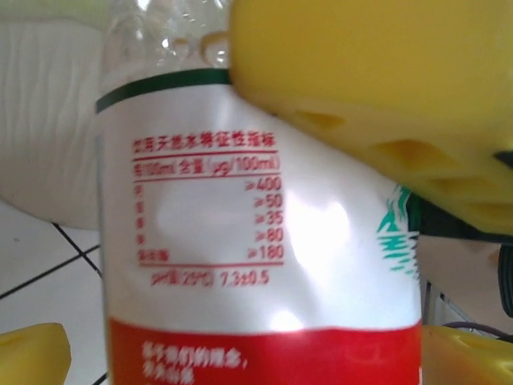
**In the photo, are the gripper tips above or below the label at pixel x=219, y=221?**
below

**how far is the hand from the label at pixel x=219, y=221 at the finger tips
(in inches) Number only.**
2.0

